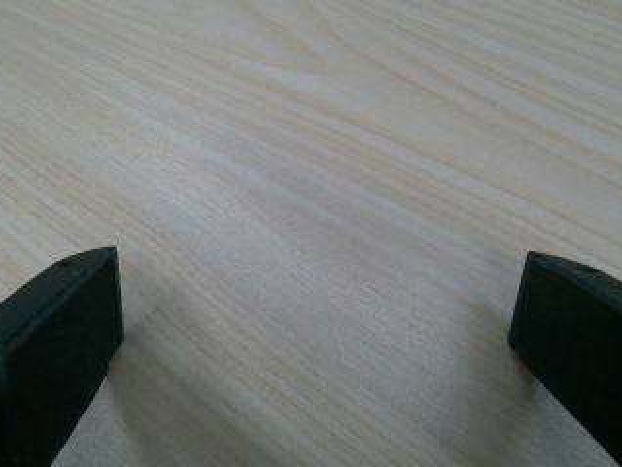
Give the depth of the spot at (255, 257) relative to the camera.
The spot at (255, 257) sits about 10.9 cm away.

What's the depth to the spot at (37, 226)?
Approximately 10.7 cm.

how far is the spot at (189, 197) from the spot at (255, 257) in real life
Approximately 2.6 cm.

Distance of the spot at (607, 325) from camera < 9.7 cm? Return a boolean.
True

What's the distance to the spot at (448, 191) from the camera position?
Roughly 12.3 cm.

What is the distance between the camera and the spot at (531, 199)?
12.4 cm from the camera.

